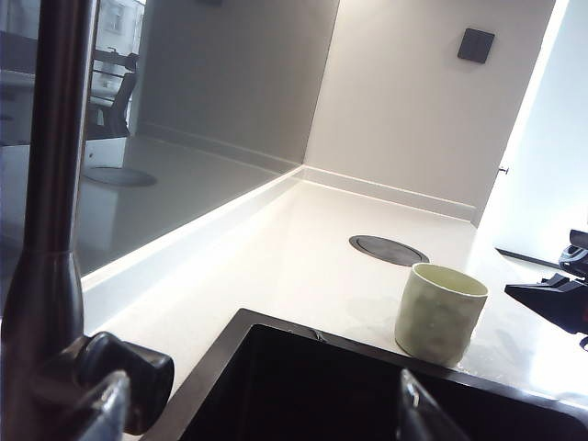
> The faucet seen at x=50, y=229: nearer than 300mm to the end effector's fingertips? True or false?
true
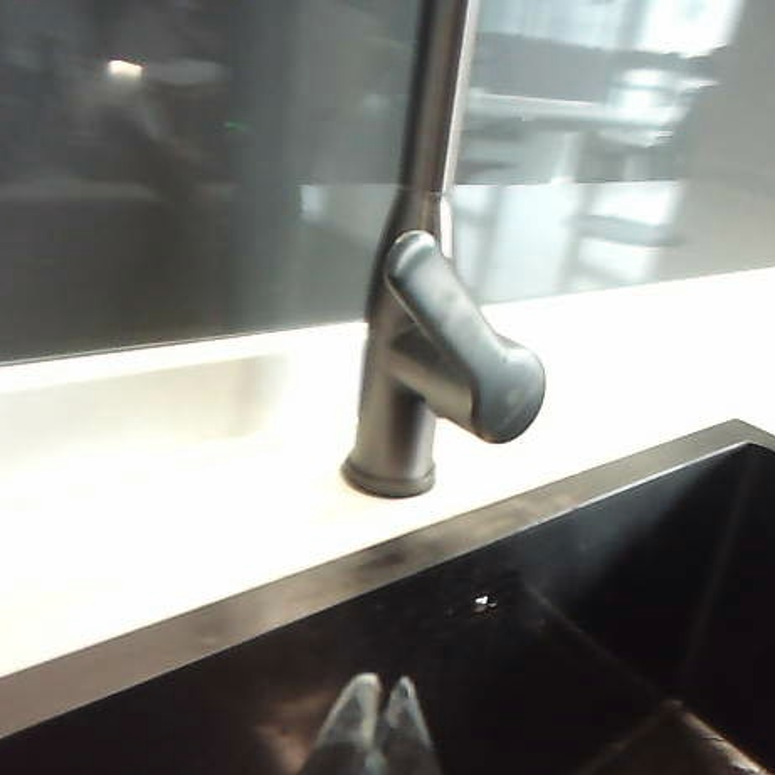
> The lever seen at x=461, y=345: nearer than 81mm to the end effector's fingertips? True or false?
false
